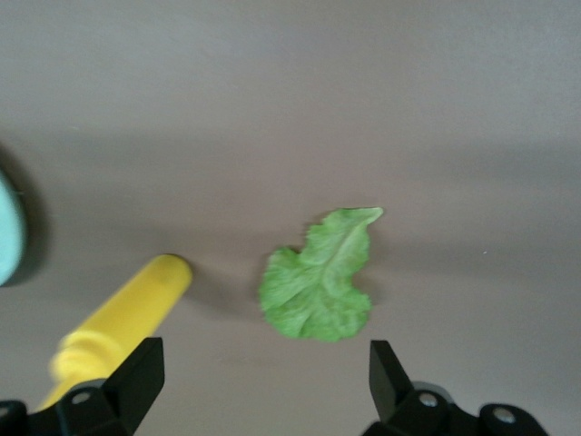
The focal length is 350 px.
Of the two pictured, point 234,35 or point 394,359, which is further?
point 234,35

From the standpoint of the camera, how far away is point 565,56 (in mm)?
268

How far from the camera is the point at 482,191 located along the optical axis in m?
0.311

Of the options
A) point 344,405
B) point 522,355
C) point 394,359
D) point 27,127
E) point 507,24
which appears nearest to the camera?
point 394,359

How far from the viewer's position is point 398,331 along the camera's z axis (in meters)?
0.374

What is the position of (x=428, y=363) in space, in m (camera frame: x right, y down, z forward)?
(0.149, 0.159, 0.385)

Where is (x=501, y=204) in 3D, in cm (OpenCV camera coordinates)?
(18.8, -1.3, 31.4)

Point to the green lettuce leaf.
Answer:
[318,277]

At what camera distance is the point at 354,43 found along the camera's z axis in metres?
0.282

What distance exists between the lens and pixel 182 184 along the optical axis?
1.126ft

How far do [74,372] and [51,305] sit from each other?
0.226 m

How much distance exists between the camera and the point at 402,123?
29.9 centimetres

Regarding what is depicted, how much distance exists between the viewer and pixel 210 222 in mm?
354

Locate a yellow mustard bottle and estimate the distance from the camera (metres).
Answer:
[118, 322], 0.270 metres

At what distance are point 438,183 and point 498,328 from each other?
172 mm

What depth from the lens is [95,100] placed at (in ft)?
1.062

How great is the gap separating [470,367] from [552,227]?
6.78 inches

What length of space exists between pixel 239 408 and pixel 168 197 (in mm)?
284

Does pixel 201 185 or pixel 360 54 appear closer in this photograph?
pixel 360 54
